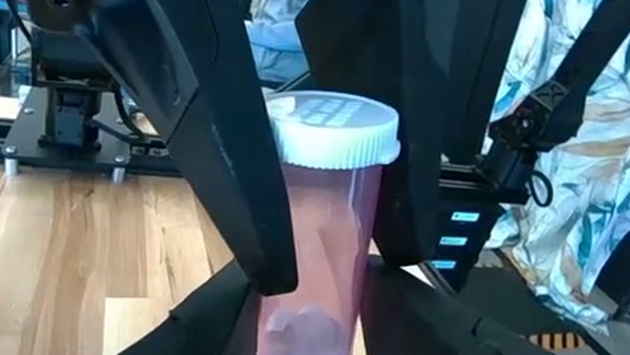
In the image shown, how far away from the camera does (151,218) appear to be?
470mm

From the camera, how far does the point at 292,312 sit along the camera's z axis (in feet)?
0.320

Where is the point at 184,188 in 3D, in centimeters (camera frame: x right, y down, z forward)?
(-14.8, 1.3, 53.7)

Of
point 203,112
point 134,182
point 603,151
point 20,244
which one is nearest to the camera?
point 203,112

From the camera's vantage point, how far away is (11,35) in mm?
2254

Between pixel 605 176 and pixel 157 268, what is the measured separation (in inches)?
89.93

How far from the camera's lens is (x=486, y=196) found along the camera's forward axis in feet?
2.387

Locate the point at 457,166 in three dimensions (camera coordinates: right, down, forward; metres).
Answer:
(0.218, -0.017, 0.773)

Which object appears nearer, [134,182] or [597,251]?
[134,182]

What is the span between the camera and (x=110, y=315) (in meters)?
0.348

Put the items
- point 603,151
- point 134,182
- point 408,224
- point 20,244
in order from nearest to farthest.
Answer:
point 408,224 < point 20,244 < point 134,182 < point 603,151

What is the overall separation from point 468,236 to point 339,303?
26.86 inches

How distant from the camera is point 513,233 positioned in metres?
2.628

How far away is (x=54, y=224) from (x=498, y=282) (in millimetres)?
2173

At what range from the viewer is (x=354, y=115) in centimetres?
8.8

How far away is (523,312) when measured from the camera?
210.1cm

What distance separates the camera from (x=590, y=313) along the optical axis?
2.176 meters

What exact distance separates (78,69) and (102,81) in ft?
0.088

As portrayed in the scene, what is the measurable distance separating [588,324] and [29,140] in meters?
2.307

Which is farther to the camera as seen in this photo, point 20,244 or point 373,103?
point 20,244

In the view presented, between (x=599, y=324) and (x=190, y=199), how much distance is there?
221.6 cm

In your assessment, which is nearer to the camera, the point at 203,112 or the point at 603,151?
the point at 203,112

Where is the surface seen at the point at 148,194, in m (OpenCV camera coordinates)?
(-0.179, 0.018, 0.508)
